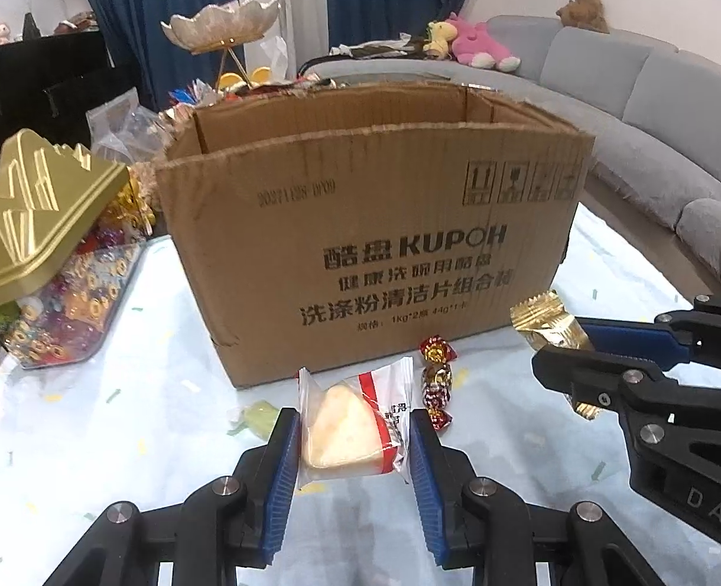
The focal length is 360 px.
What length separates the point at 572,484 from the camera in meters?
0.160

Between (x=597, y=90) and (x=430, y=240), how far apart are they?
1849 millimetres

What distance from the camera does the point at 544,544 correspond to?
0.058m

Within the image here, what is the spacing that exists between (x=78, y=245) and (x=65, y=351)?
9.0 centimetres

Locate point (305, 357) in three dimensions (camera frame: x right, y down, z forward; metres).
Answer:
(-0.033, 0.038, 0.213)

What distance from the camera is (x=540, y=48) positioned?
63.53 inches

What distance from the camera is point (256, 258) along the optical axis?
16.1cm

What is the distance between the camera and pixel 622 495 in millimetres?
149

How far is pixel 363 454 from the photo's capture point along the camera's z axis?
104 millimetres

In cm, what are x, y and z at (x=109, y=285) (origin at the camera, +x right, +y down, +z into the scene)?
(-23.2, -1.3, 27.9)

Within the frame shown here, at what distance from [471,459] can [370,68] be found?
1909 millimetres

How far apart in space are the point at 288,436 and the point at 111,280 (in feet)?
0.945

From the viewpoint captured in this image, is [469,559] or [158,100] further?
[158,100]

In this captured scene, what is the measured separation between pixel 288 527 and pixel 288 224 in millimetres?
148

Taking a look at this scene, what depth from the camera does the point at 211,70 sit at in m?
1.945

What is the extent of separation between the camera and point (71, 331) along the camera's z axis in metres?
0.227

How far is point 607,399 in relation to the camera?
93 mm

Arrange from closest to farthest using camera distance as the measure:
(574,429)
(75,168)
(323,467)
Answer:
(323,467) → (574,429) → (75,168)

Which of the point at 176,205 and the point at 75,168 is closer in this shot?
the point at 176,205

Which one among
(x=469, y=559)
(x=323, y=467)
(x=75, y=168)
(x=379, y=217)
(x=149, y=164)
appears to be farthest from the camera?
(x=149, y=164)

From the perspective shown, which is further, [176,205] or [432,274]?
[432,274]

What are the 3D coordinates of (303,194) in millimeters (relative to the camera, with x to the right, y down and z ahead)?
(-24, -42, 147)

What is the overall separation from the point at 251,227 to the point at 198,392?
0.130m
